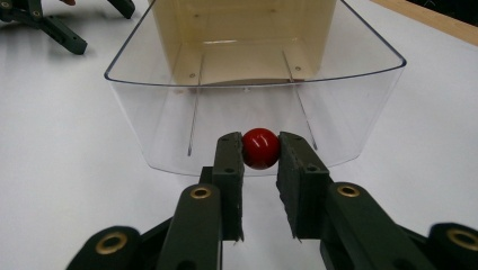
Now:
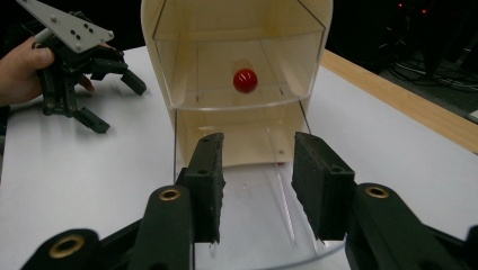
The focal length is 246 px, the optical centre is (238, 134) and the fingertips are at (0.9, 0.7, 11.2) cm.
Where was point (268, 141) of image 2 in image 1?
[282, 57]
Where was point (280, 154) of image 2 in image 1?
[296, 70]
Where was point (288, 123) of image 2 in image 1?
[306, 41]
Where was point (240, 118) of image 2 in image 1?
[247, 34]
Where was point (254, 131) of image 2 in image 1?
[264, 47]
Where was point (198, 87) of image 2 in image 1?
out of view
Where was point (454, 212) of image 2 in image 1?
out of view
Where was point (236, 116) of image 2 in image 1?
[242, 31]
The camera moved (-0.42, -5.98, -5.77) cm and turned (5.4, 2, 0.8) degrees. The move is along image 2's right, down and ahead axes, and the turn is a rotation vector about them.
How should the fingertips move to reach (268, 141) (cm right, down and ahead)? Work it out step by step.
Match in image 1: (282, 57)
Lens distortion: small
Corrected for the turn = (282, 57) rotated by (-5.4, -2, -0.8) degrees = (271, 82)
Parallax in y = 82 − 141 = -59 px
Pixels from centre = 82 − 134 = -52 px
Depth = (focal length × move down − pixels from centre × move ahead) / parallax = (246 × (-5.98) − (-52) × (-5.77)) / (-59) = (-1471.08 − 300.04) / (-59) = -1771.12 / (-59) = 30.0 cm
Right of the camera = (x − centre x) × depth / focal length = (268 − 238) × 30.0 / 246 = 3.7 cm
Down from the camera = (y − centre y) × depth / focal length = (141 − 134) × 30.0 / 246 = 0.9 cm
From the fingertips = (right, down, depth) − fingertips = (3.7, 0.9, 30.0) − (0.9, 0.7, 11.2) = (2.8, 0.2, 18.8) cm
Between the fingers? no
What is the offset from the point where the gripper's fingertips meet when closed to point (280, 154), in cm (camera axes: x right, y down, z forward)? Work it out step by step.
Match in image 1: (296, 70)
Lens distortion: small
Corrected for the turn = (296, 70) rotated by (-5.4, -2, -0.8) degrees = (285, 94)
Parallax in y = 94 − 154 = -60 px
Pixels from centre = 94 − 134 = -40 px
Depth = (focal length × move down − pixels from centre × move ahead) / parallax = (246 × (-5.98) − (-40) × (-5.77)) / (-60) = (-1471.08 − 230.8) / (-60) = -1701.88 / (-60) = 28.4 cm
Right of the camera = (x − centre x) × depth / focal length = (280 − 238) × 28.4 / 246 = 4.8 cm
Down from the camera = (y − centre y) × depth / focal length = (154 − 134) × 28.4 / 246 = 2.3 cm
From the fingertips = (right, down, depth) − fingertips = (4.8, 2.3, 28.4) − (0.9, 0.7, 11.2) = (3.9, 1.6, 17.2) cm
Between the fingers? no
